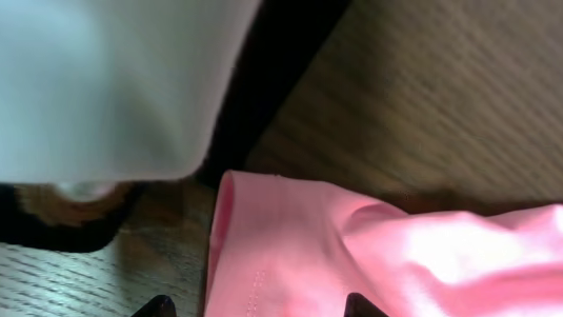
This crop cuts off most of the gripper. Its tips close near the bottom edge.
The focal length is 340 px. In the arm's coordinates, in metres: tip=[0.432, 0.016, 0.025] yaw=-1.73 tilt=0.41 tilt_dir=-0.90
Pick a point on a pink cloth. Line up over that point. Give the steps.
Pink cloth: at (475, 278)
Spot straight below the gripper: (225, 269)
Error right in the image: about 0.113 m
Error up in the image: about -0.013 m
Image right, in the arm's axes = (cos(yaw), sin(yaw)) = (cos(-1.73), sin(-1.73)) = (-0.159, -0.987)
Image up, in the arm's axes = (-sin(yaw), cos(yaw)) = (0.987, -0.159)
Move = error right * image right + error up * image up = 0.113 * (-0.159, -0.987) + (-0.013) * (0.987, -0.159) = (-0.031, -0.109) m
Goal = tip + move = (0.432, 0.016) + (-0.031, -0.109) = (0.401, -0.093) m
Length of the move = sqrt((-0.031)^2 + (-0.109)^2) = 0.113 m
Lined up already (within 0.02 m)? 0.113 >= 0.02, so no
